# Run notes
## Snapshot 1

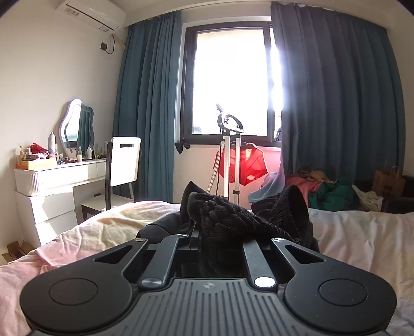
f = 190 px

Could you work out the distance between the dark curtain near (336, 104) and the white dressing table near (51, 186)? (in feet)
My estimate is 7.4 feet.

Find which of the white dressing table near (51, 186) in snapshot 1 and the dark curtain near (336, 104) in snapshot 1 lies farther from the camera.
Farther: the dark curtain

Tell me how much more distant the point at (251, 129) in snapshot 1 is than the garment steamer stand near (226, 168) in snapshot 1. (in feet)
Around 1.9 feet, I think.

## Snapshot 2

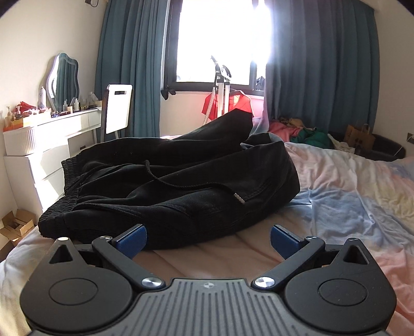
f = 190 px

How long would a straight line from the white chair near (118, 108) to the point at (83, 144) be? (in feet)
2.2 feet

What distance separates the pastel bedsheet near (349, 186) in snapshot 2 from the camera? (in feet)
About 1.7 feet.

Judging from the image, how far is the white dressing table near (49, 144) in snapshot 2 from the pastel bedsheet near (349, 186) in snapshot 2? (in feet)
Around 4.8 feet, point to point.

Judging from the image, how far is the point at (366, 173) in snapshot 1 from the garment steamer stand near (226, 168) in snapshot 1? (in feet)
I get 4.4 feet.

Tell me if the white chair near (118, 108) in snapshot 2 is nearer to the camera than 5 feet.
Yes

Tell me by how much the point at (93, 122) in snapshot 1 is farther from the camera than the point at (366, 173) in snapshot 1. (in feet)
About 1.0 feet further away.

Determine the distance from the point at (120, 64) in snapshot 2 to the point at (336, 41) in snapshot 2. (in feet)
Around 7.3 feet, point to point.

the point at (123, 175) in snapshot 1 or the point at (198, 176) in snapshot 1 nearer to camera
The point at (123, 175) in snapshot 1 is closer.

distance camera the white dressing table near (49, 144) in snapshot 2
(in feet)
Approximately 2.7 feet.

